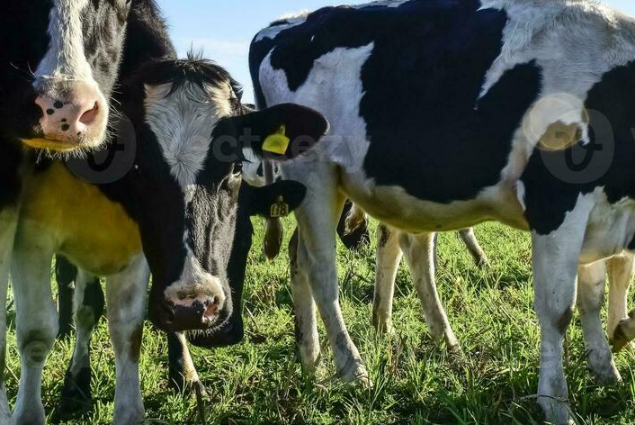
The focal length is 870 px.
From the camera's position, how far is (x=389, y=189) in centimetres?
587

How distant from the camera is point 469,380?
5002 mm

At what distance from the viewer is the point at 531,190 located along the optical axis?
5.08 m

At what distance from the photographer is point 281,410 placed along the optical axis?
478 centimetres

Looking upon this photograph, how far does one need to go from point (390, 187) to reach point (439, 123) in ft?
1.92

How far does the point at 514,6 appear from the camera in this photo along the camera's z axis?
5.64 m

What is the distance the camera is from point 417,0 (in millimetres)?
6223

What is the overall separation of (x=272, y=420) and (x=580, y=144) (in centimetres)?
234

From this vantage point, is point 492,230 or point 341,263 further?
point 492,230

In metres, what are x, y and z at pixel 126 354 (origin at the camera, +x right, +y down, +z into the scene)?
(-1.00, 0.75, 4.79)

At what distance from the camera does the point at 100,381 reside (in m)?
5.51

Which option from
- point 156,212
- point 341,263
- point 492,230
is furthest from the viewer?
point 492,230

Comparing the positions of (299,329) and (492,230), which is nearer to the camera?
(299,329)

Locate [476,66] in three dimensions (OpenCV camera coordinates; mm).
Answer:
(1013, -932, 5472)

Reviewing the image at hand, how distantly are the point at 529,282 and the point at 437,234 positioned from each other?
259cm

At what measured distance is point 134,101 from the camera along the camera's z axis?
4.30 meters

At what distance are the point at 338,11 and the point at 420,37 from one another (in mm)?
829

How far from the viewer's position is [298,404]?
15.8ft

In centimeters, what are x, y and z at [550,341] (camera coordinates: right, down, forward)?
(134, 74, 495)

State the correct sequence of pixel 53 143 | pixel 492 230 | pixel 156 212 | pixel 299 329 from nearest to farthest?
pixel 53 143, pixel 156 212, pixel 299 329, pixel 492 230

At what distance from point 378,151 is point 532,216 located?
1217mm

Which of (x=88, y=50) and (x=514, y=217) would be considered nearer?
(x=88, y=50)

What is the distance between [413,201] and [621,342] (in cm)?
173
